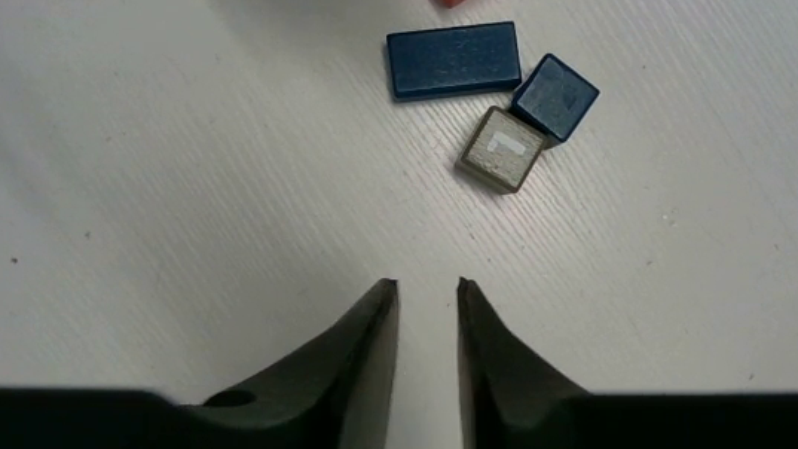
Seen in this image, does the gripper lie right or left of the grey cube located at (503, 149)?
Left.
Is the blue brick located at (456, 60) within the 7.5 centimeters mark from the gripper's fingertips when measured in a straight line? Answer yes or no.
No.
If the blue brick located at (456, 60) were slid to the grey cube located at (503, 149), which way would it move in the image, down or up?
Down.
